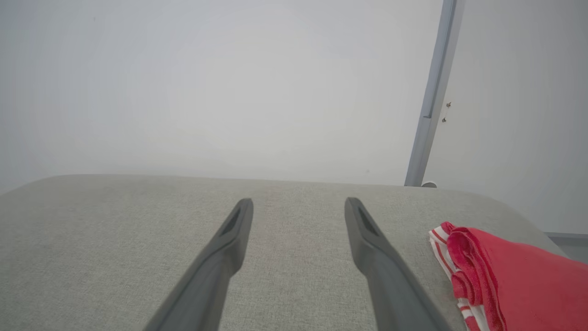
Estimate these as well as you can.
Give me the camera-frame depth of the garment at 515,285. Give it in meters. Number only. 0.183
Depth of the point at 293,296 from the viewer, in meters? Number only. 0.231
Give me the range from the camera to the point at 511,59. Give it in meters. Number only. 0.516
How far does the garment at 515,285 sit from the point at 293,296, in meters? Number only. 0.199
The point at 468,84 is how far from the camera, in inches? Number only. 21.5
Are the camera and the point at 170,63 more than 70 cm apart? no
